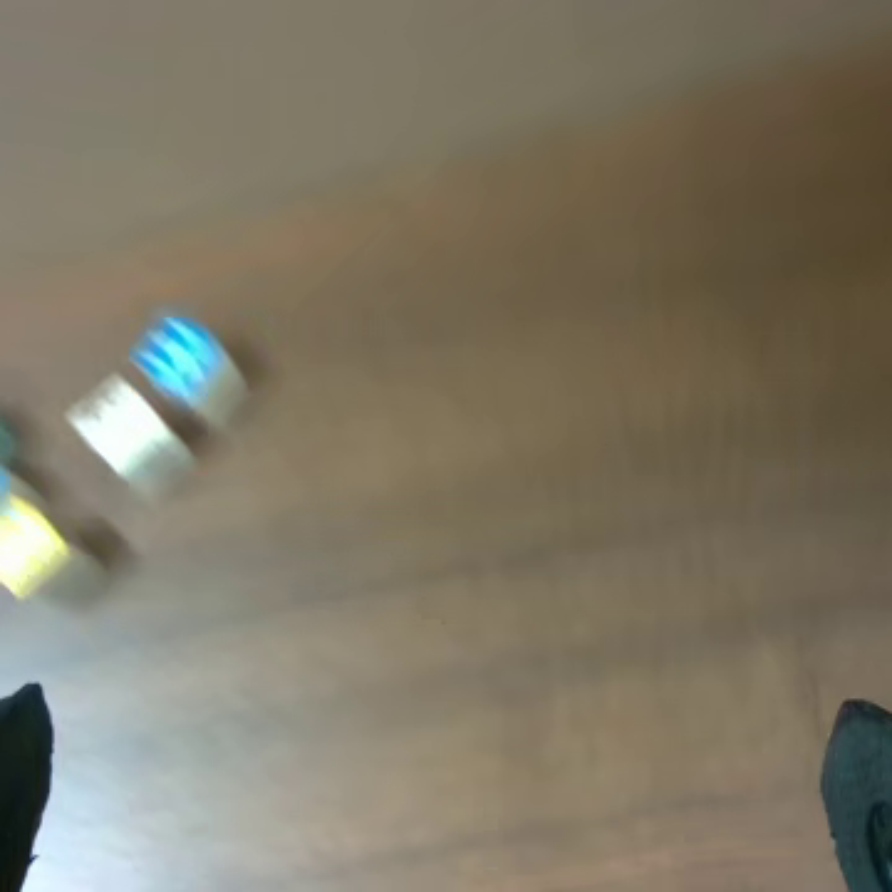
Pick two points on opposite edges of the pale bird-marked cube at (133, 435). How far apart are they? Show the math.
Real span ≈ 3.0 cm
Edges: (108, 461), (157, 412)
Apparent span = √((157 - 108)² + (461 - 412)²) = 69 px
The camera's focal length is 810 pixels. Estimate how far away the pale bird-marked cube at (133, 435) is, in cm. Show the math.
Distance from the camera = focal length · real span / apparent span = 810 · 3.0 / 69 = 35.2 cm
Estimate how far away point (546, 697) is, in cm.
30.8
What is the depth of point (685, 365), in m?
0.363
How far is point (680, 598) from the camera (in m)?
0.316
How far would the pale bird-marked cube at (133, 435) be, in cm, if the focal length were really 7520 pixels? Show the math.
Distance from the camera = focal length · real span / apparent span = 7520 · 3.0 / 69 = 327.0 cm
